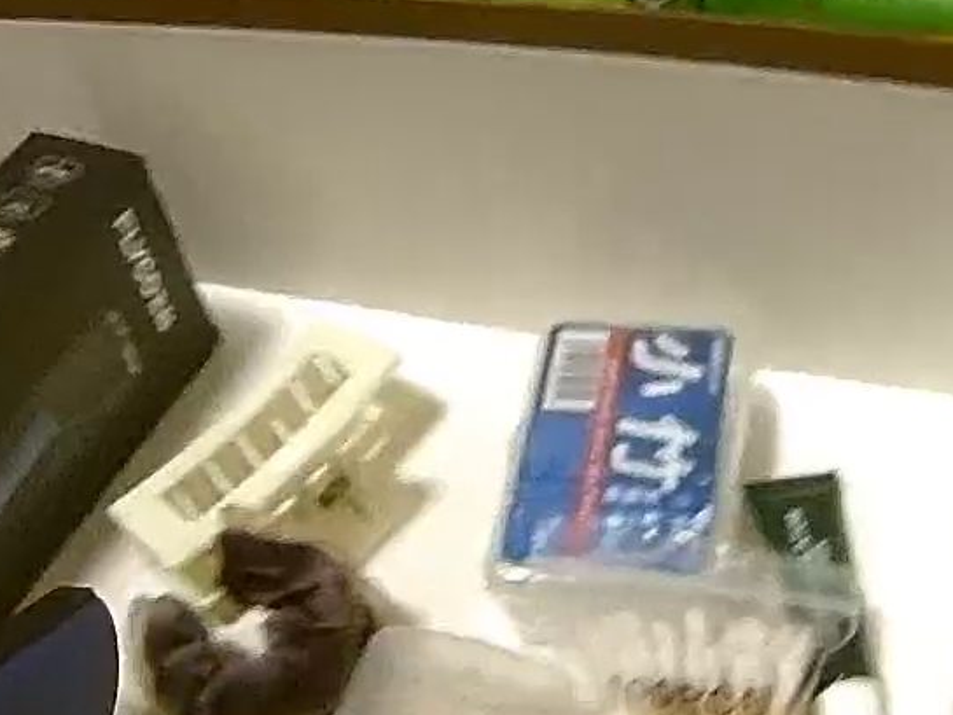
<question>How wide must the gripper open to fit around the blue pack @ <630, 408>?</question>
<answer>Approximately 5.0 centimetres.</answer>
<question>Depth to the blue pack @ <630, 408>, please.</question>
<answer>The camera is 32.2 centimetres from the blue pack @ <630, 408>.</answer>
